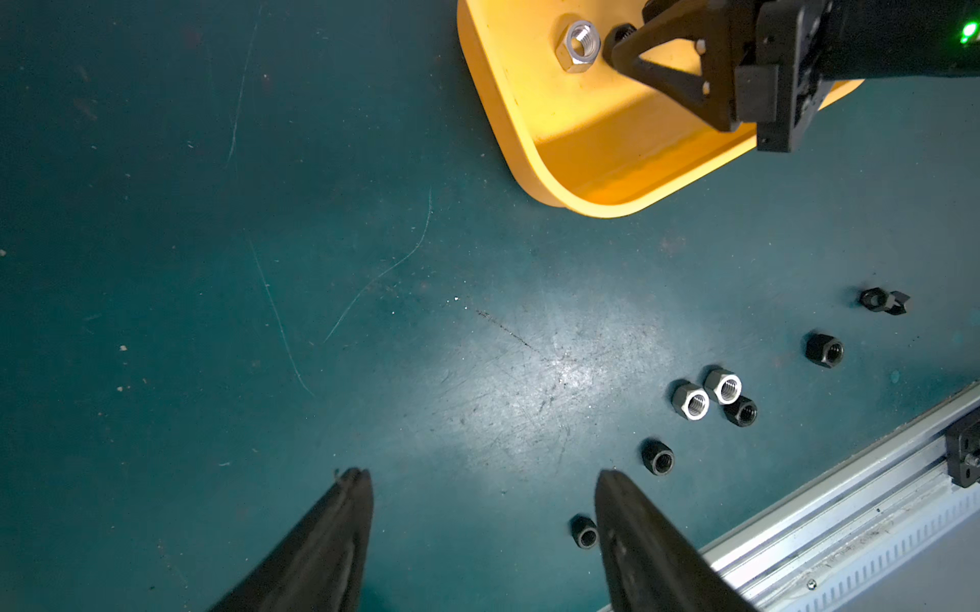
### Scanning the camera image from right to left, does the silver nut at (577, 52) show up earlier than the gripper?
Yes

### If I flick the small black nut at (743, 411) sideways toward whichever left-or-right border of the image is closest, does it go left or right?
Right

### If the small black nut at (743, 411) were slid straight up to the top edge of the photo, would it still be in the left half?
No

